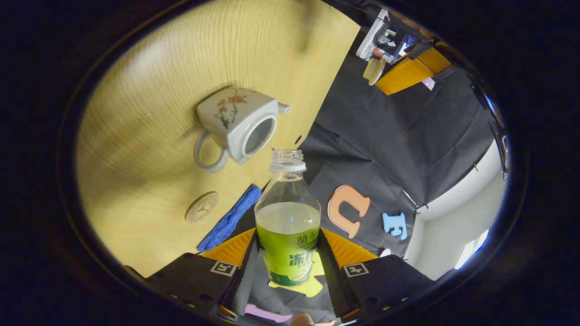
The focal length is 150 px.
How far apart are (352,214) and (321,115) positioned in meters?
0.756

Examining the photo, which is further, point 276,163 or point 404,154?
point 404,154

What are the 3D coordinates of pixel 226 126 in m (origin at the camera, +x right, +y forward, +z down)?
(-0.041, 0.083, -0.029)

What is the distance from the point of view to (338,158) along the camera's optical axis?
0.949 meters

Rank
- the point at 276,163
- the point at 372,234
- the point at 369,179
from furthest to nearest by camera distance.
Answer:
the point at 369,179
the point at 372,234
the point at 276,163

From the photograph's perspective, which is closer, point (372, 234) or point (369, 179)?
point (372, 234)

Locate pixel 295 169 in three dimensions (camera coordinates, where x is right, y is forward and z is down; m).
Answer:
(0.003, 0.110, 0.002)

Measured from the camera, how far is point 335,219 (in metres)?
0.725

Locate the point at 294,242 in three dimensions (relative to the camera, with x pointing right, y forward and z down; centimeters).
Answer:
(0.3, 9.9, 6.6)

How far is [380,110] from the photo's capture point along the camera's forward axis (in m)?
0.870

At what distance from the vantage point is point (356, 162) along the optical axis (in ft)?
3.126

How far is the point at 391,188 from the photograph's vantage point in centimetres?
98.1

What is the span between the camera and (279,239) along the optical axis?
0.099 metres

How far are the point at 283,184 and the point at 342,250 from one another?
0.075m

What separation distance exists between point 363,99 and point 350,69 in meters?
0.276

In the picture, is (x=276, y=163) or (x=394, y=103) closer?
(x=276, y=163)

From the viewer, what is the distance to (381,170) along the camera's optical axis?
0.984m

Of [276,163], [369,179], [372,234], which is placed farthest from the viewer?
[369,179]

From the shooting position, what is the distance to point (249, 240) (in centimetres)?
10.6

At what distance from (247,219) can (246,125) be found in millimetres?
618

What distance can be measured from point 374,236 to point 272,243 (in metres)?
1.005

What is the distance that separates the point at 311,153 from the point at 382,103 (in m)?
0.729

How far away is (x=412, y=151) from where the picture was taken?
2.844 ft
